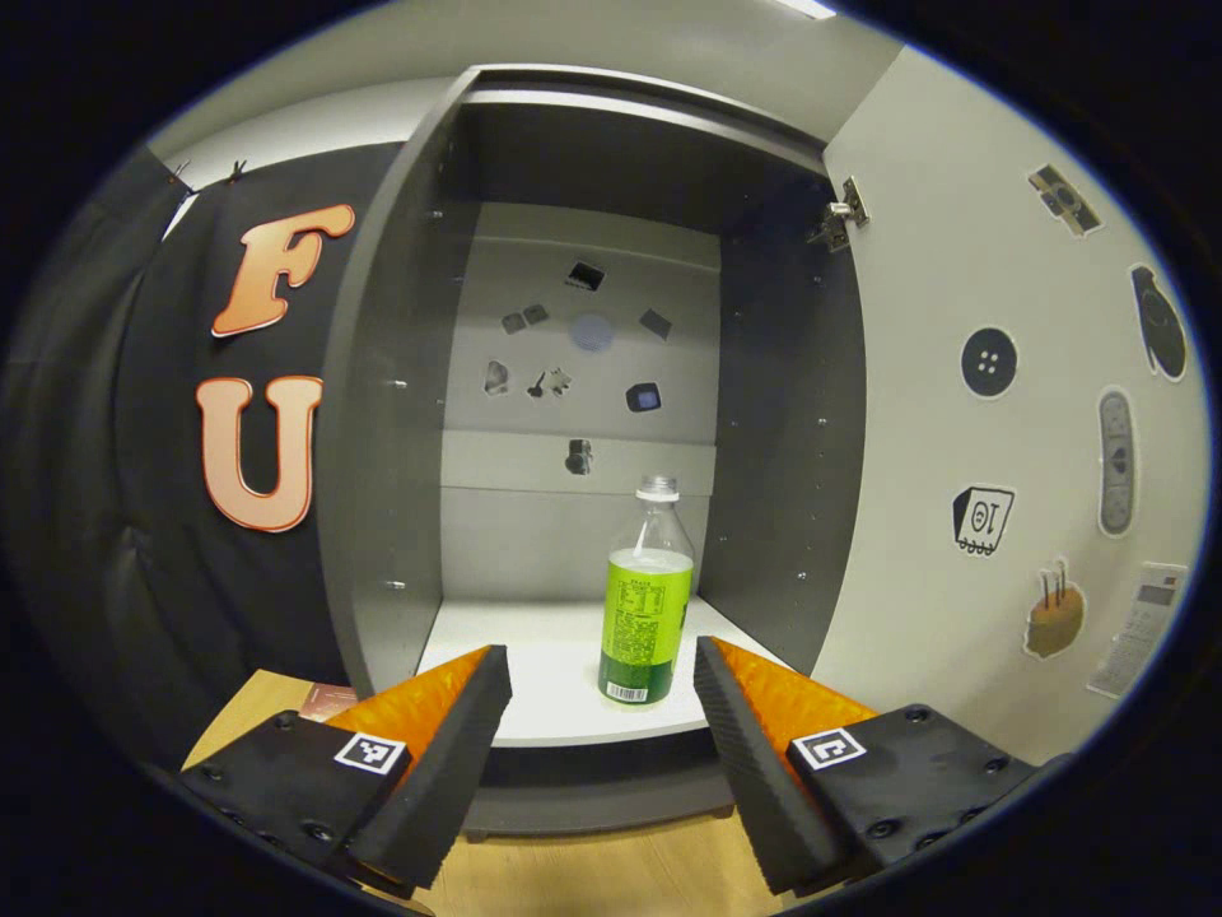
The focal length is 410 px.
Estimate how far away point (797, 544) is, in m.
0.371
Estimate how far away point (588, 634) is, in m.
0.426
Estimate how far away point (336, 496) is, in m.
0.182
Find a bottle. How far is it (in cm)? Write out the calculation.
Location: (654, 558)
Opposite edges: (607, 586), (690, 593)
Size in pixels = sqrt((690 - 607)^2 + (593 - 586)^2) = 83 px
Physical size: about 6.3 cm
Distance from the camera = focal length * physical size / size in pixels = 410 * 6.3 / 83 = 31.1 cm
